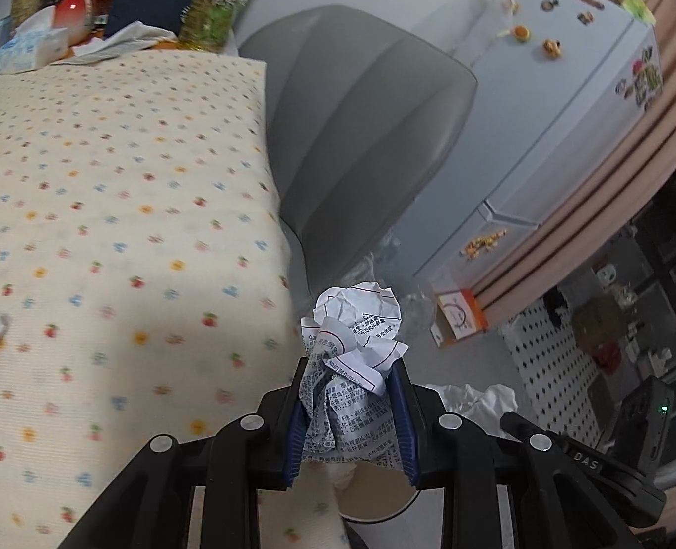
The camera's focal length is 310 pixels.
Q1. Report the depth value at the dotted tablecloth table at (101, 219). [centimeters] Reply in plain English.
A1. The dotted tablecloth table at (101, 219) sits about 14.6 cm away.

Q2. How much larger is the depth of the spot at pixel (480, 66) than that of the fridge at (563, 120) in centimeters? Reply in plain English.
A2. Looks like 17.1 cm.

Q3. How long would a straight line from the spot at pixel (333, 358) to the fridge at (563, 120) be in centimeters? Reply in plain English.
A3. The distance is about 89.7 cm.

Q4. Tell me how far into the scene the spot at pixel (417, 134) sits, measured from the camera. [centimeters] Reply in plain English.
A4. It's about 41.5 cm away.

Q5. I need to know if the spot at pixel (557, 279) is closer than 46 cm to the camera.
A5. No.

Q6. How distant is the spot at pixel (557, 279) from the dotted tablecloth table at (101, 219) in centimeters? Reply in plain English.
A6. 138.7 cm

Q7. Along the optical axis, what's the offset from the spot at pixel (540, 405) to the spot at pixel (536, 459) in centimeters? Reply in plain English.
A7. -124.4 cm.

